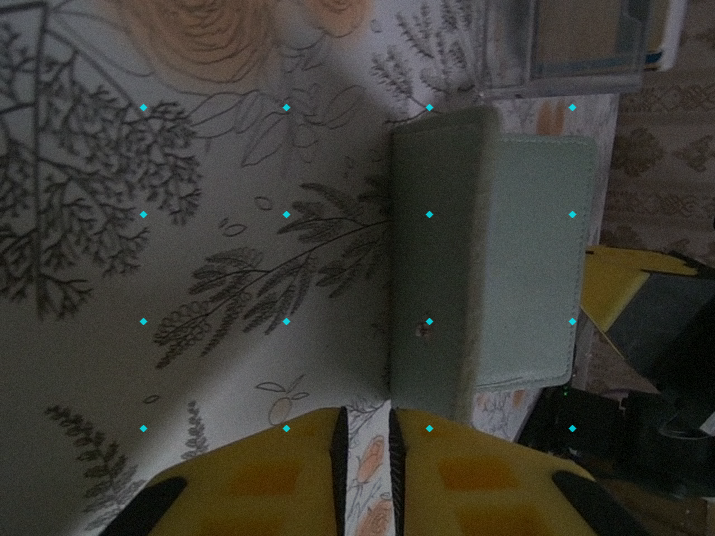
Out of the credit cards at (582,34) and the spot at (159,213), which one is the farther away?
the credit cards at (582,34)

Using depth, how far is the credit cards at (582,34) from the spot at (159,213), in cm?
approx. 18.8 cm

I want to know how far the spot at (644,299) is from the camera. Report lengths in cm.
approx. 20.8 cm

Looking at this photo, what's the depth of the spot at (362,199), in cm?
approx. 13.6 cm

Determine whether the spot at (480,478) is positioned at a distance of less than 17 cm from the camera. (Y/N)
Y

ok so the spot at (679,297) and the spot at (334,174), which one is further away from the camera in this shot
the spot at (679,297)

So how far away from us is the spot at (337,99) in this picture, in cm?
approx. 11.9 cm

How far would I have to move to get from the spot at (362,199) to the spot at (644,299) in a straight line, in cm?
approx. 15.8 cm

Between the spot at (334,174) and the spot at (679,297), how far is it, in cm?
approx. 18.3 cm

